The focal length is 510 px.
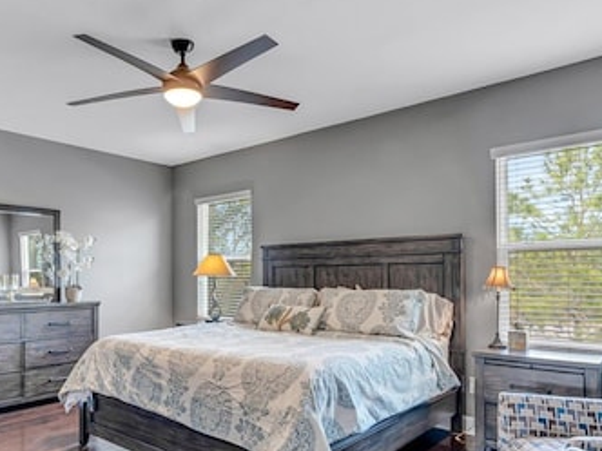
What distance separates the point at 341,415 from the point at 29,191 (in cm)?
392

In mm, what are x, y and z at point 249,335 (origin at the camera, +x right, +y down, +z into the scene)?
(-397, 833, 3708)

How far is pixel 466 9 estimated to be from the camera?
115 inches

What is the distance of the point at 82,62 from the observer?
3.26m

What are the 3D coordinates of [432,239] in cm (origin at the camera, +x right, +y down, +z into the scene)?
(101, 13, 419)

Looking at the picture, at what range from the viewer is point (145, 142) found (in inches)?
205

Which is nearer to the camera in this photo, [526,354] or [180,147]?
[526,354]

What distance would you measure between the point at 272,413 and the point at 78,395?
161 cm

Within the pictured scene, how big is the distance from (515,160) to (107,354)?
3.19m

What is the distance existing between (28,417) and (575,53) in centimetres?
493

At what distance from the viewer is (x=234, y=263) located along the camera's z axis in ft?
18.7

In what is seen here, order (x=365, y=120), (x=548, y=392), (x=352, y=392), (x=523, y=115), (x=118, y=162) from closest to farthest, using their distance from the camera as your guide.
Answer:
1. (x=352, y=392)
2. (x=548, y=392)
3. (x=523, y=115)
4. (x=365, y=120)
5. (x=118, y=162)

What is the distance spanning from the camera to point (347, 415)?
256 cm

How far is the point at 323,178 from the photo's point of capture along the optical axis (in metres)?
4.99

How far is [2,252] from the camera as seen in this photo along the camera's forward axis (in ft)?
14.9

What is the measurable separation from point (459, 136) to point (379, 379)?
2137mm

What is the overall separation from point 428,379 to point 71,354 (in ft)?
10.9

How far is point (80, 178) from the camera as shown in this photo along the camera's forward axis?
528 cm

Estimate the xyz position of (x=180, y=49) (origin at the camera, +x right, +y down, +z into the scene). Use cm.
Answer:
(-72, -102, 303)

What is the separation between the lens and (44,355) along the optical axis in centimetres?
443

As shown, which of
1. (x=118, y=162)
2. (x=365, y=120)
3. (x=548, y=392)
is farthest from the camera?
(x=118, y=162)

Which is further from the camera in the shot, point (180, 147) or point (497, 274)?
point (180, 147)

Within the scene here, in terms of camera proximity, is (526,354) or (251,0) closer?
(251,0)
